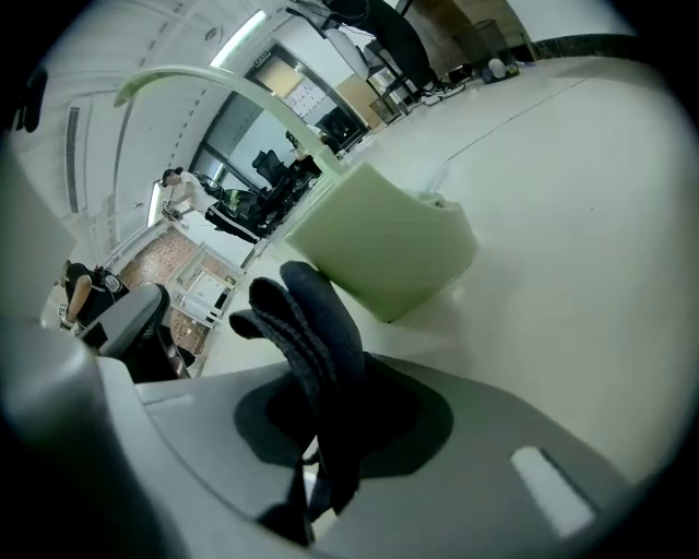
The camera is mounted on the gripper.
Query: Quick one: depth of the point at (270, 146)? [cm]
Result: It's about 263.9 cm away.
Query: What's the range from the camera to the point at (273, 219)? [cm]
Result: About 347.3 cm.
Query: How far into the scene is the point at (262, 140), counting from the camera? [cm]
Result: About 253.2 cm from the camera.
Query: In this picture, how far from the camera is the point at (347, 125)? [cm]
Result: I'd estimate 246.1 cm.
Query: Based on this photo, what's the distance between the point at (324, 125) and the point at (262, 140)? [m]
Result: About 1.279 m, straight-line.
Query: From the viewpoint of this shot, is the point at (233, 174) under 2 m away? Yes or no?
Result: no
